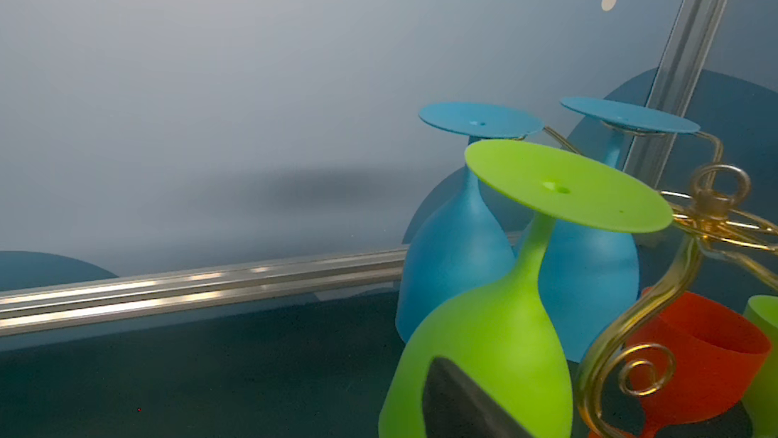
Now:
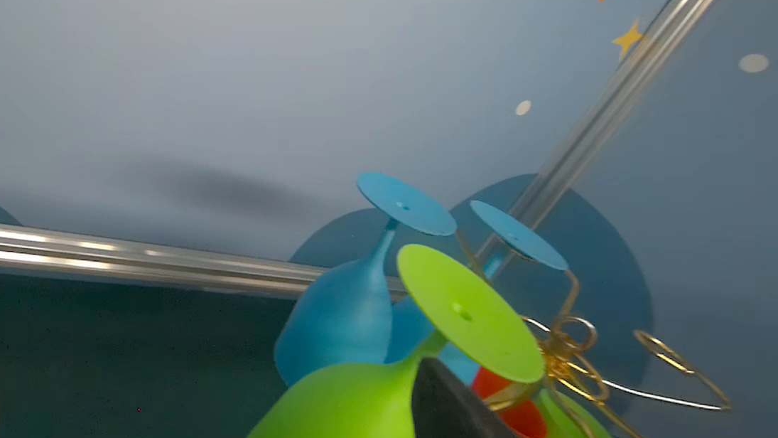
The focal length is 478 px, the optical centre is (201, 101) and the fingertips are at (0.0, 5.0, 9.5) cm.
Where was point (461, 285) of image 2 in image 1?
[548, 163]
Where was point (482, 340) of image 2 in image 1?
[587, 206]
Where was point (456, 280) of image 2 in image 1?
[541, 160]
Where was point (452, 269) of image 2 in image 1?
[534, 151]
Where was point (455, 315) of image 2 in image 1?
[550, 192]
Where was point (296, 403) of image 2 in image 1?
[416, 352]
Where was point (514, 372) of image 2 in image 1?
[633, 224]
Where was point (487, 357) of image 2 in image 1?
[598, 219]
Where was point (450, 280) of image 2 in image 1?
[533, 161]
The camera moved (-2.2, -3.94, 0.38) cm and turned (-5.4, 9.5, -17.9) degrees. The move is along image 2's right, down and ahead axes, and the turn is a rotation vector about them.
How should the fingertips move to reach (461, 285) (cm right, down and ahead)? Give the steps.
Same point in image 1: (548, 163)
Lens distortion: small, but non-square pixels can throw off triangulation
Depth: about 23.9 cm
Right of the camera: about 13.0 cm
Down from the camera: about 8.5 cm
From the fingertips = (right, down, depth) - fingertips = (13.0, 8.5, 23.9) - (0.0, 5.0, 9.5) = (13.0, 3.5, 14.4) cm
Between the fingers? no
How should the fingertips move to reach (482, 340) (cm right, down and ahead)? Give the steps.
Same point in image 1: (587, 206)
Lens distortion: small, but non-square pixels can throw off triangulation
Depth: about 20.9 cm
Right of the camera: about 12.3 cm
Down from the camera: about 9.7 cm
From the fingertips = (right, down, depth) - fingertips = (12.3, 9.7, 20.9) - (0.0, 5.0, 9.5) = (12.3, 4.7, 11.4) cm
Between the fingers? no
